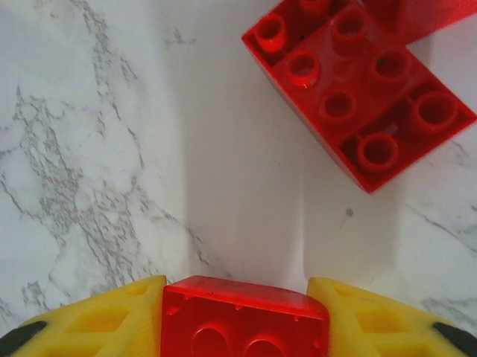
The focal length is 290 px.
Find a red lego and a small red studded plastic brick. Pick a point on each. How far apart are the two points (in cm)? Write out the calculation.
Red lego: at (214, 317), depth ≈ 7.7 cm
Small red studded plastic brick: at (411, 18), depth ≈ 8.1 cm
Offset across the image ≈ 9.8 cm
Depth offset = 8.1 - 7.7 = 0.4 cm
Distance = √(offset across the image² + depth offset²) = √(9.8² + 0.4²) = 9.8 cm
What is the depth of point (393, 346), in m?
0.057
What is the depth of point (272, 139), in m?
0.107
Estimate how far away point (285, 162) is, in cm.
10.4
